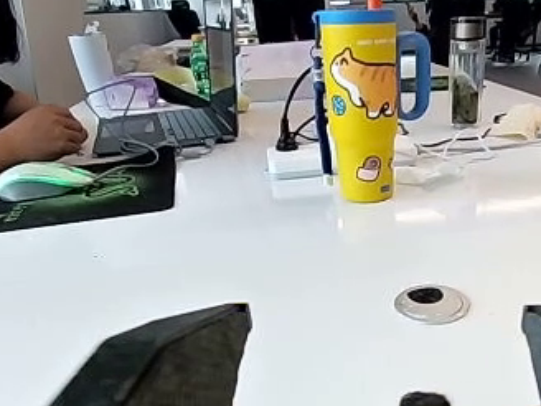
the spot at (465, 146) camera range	796 mm
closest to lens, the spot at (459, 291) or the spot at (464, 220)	the spot at (459, 291)
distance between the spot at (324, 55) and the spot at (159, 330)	538 mm
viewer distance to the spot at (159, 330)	80 mm
